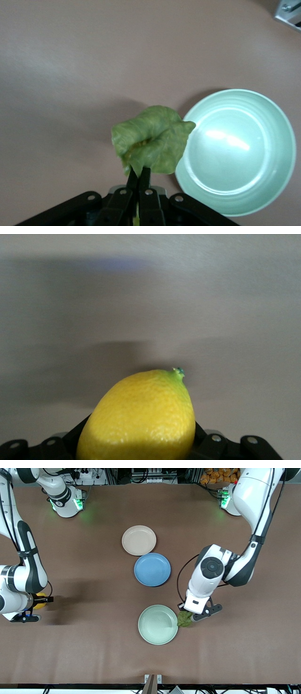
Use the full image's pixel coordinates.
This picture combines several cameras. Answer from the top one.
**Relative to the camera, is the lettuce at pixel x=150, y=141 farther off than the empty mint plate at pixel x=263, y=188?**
No.

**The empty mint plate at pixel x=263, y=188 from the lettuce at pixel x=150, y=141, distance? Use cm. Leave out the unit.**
24.2

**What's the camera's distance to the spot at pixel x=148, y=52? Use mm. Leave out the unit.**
288

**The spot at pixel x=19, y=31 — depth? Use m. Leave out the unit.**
0.260

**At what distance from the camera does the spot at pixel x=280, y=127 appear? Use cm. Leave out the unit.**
29.8

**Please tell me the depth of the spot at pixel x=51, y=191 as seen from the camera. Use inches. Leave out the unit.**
10.4

